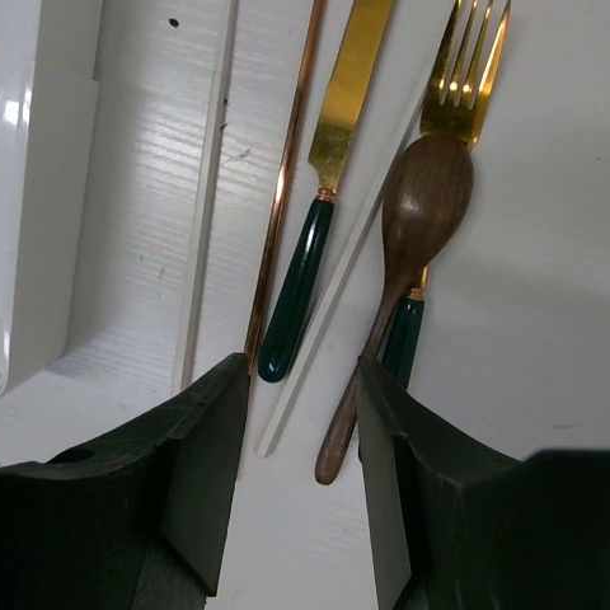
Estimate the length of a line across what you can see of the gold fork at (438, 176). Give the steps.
Physical size ≈ 2.9 cm
Edges: (395, 167), (470, 184)
Apparent size = √((470 - 395)² + (184 - 167)²) = 77 px
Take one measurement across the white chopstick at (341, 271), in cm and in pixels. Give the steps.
Physical size ≈ 18.2 cm
Edges: (260, 456), (430, 71)
Apparent size = √((430 - 260)² + (456 - 71)²) = 421 px
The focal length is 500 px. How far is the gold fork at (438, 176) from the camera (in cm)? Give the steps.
Distance = focal length × physical size / apparent size = 500 × 2.9 / 77 = 18.8 cm
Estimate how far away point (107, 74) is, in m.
0.20
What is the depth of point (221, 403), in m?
0.11
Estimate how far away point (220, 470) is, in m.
0.11
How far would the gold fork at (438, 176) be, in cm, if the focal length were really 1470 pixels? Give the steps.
Distance = focal length × physical size / apparent size = 1470 × 2.9 / 77 = 55.4 cm
